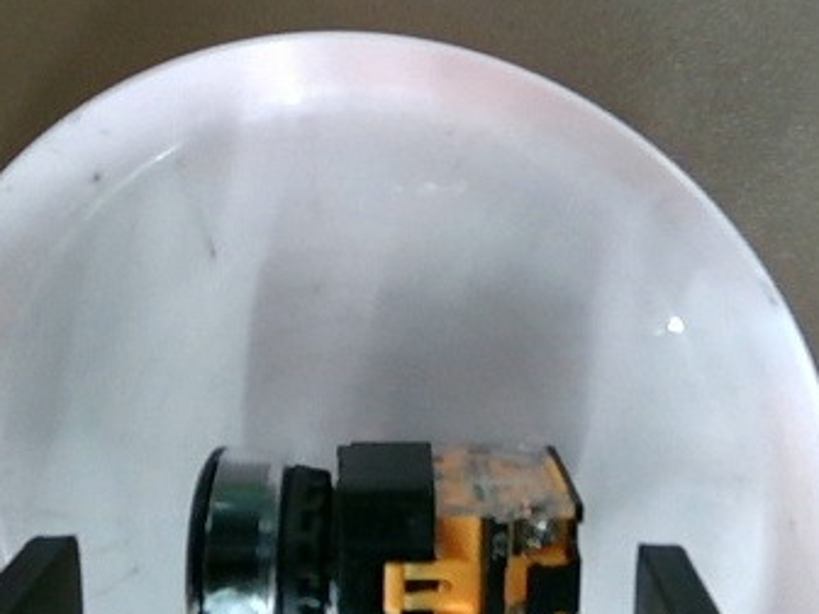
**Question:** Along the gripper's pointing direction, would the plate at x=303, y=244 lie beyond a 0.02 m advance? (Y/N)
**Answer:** Y

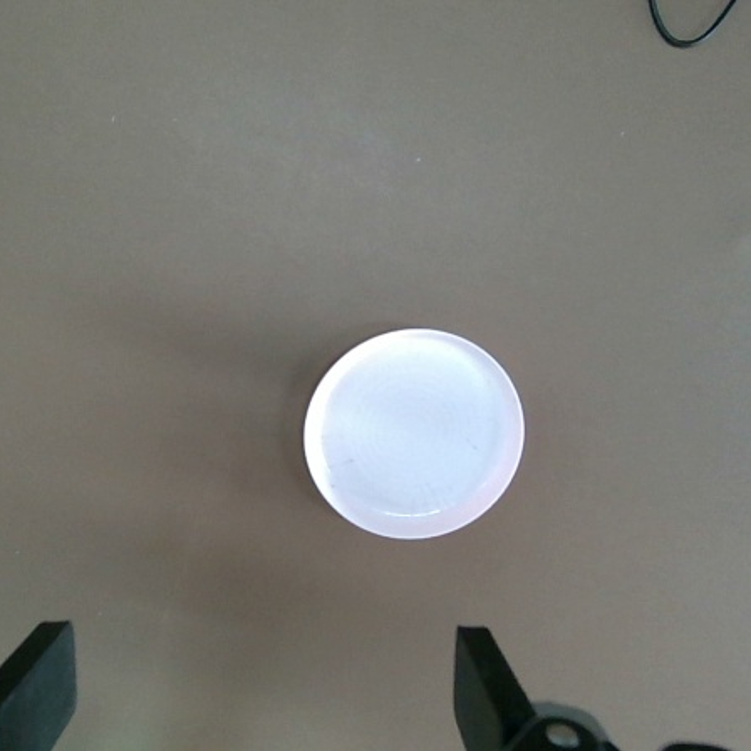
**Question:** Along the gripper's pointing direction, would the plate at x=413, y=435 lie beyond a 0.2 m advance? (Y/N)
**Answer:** Y

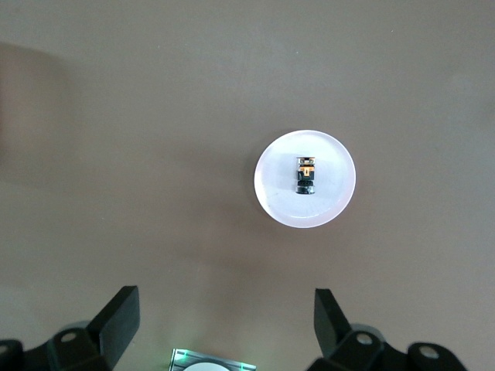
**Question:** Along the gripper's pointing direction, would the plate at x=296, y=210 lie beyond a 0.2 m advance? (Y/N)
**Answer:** Y

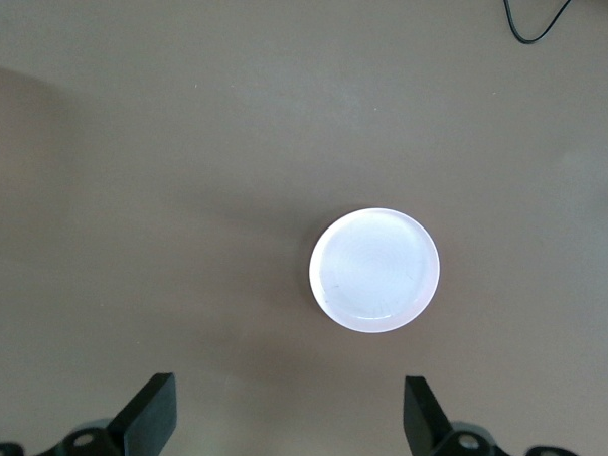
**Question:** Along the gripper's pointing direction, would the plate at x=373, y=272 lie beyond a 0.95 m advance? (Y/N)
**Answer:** N

